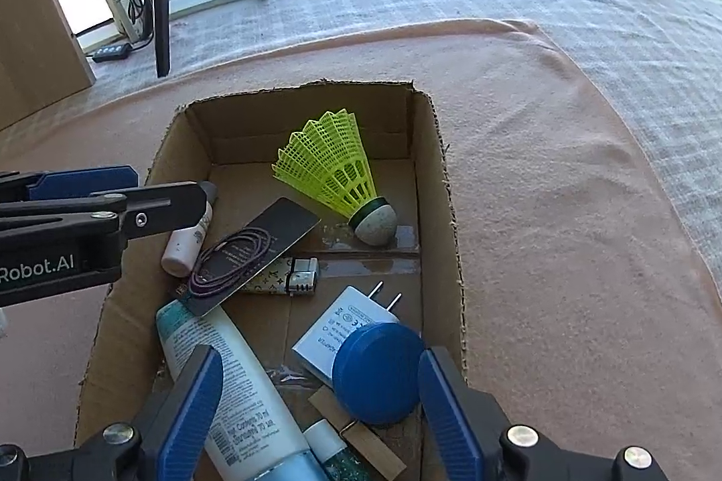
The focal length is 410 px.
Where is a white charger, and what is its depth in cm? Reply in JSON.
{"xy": [351, 309], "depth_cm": 20.3}
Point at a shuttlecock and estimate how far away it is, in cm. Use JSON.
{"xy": [322, 161], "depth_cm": 22.8}
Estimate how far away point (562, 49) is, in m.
0.33
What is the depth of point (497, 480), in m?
0.06
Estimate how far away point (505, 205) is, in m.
0.25
